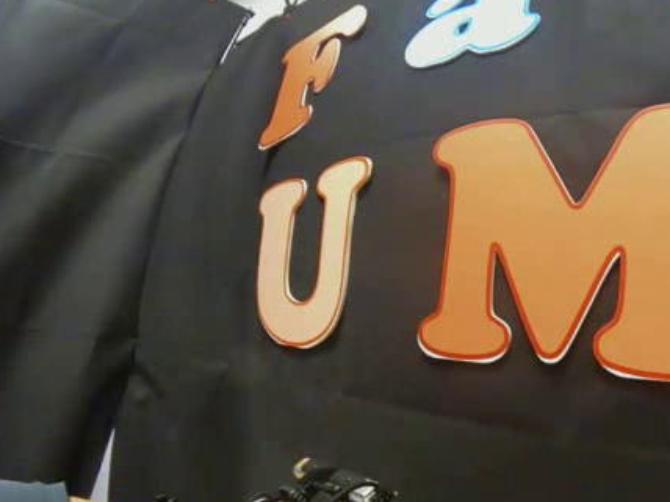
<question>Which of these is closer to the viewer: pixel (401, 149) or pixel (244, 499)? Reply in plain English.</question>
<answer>Of pixel (401, 149) and pixel (244, 499), nearest the camera position is pixel (401, 149).</answer>
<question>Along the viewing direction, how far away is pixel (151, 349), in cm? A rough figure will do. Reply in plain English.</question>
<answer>The distance between the camera and pixel (151, 349) comes out to 100 centimetres.</answer>
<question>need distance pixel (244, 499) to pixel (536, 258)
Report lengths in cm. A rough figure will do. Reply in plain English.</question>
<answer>As the crow flies, pixel (244, 499) to pixel (536, 258) is 72 centimetres.</answer>
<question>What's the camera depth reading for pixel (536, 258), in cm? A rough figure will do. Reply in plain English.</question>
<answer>The range from the camera to pixel (536, 258) is 47 centimetres.</answer>
